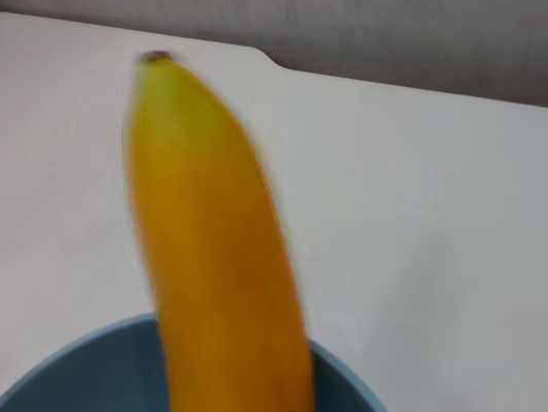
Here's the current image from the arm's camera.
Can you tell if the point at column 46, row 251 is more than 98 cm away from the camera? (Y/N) N
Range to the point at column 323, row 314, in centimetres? I'd estimate 33.8 cm.
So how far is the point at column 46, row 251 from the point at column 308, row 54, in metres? Somewhere around 0.279 m.
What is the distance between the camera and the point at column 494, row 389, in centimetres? It's about 29.0 cm away.
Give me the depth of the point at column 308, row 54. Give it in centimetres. I'd say 55.2 cm.
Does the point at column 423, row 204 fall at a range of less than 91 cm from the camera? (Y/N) Y
